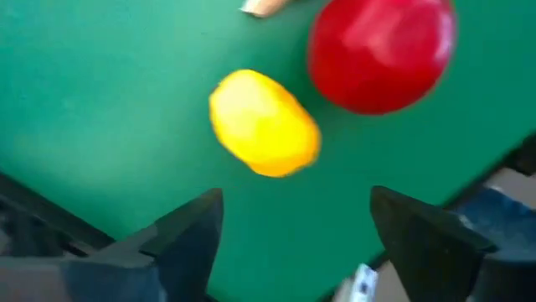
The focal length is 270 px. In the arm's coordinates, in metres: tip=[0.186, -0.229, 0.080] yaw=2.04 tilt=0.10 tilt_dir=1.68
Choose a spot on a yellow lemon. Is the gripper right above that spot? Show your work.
Yellow lemon: pixel (264, 122)
Where the gripper would land: (280, 156)
Offset right in the picture ≈ -0.009 m
Offset up in the picture ≈ 0.020 m
Picture right, in the arm's axes = (cos(yaw), sin(yaw)) = (cos(2.04), sin(2.04)) = (-0.452, 0.892)
Picture up, in the arm's axes = (-sin(yaw), cos(yaw)) = (-0.892, -0.452)
Move = offset right × picture right + offset up × picture up = -0.009 × (-0.452, 0.892) + 0.020 × (-0.892, -0.452) = (-0.014, -0.017) m
Target = tip + move = (0.186, -0.229) + (-0.014, -0.017) = (0.172, -0.246) m
Distance to move = √((-0.014)² + (-0.017)²) = 0.022 m
Lined up (within 0.02 m)? 0.022 ≥ 0.02, so no
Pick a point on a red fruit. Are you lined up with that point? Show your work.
Red fruit: pixel (381, 50)
Where the gripper would land: (280, 156)
Offset right in the picture ≈ 0.042 m
Offset up in the picture ≈ 0.056 m
Picture right, in the arm's axes = (cos(yaw), sin(yaw)) = (cos(2.04), sin(2.04)) = (-0.452, 0.892)
Picture up, in the arm's axes = (-sin(yaw), cos(yaw)) = (-0.892, -0.452)
Move = offset right × picture right + offset up × picture up = 0.042 × (-0.452, 0.892) + 0.056 × (-0.892, -0.452) = (-0.069, 0.012) m
Target = tip + move = (0.186, -0.229) + (-0.069, 0.012) = (0.117, -0.217) m
Distance to move = √((-0.069)² + 0.012²) = 0.070 m
Lined up (within 0.02 m)? 0.070 ≥ 0.02, so no
